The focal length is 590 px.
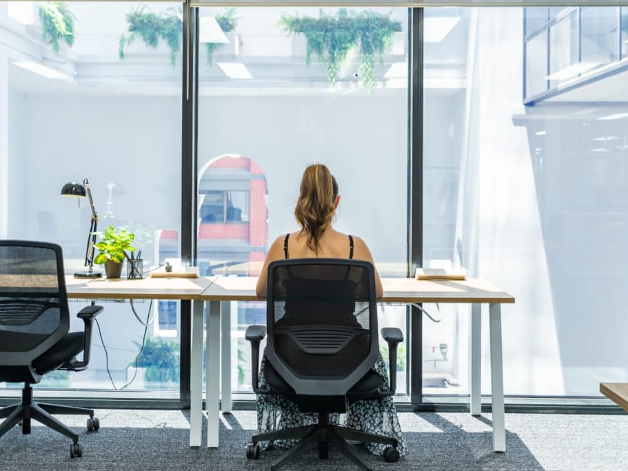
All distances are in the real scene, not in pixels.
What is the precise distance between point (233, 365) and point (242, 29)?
2.10 m

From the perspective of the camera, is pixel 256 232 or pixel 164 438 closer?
pixel 164 438

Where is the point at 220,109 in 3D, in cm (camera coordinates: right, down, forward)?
(-58, -78, 366)

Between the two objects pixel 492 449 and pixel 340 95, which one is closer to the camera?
pixel 492 449

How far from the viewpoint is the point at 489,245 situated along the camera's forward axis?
367 centimetres

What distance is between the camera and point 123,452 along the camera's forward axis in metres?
2.82

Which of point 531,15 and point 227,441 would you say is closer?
point 227,441

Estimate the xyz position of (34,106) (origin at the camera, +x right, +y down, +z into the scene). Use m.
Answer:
(-1.73, -0.80, 3.66)

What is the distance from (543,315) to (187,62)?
105 inches

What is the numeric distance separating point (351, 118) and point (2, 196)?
2231mm

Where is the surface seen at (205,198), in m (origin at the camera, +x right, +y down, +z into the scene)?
(-0.68, -0.23, 3.68)

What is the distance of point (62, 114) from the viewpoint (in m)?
3.66

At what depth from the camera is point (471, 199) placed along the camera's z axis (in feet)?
12.0

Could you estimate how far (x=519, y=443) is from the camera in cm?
302

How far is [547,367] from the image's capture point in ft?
12.1

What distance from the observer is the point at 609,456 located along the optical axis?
2853mm

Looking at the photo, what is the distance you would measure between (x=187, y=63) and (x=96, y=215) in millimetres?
1078

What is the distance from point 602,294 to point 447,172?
47.9 inches

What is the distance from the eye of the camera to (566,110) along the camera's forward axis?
365 centimetres

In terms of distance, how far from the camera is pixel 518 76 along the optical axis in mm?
3661

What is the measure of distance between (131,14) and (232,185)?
48.1 inches
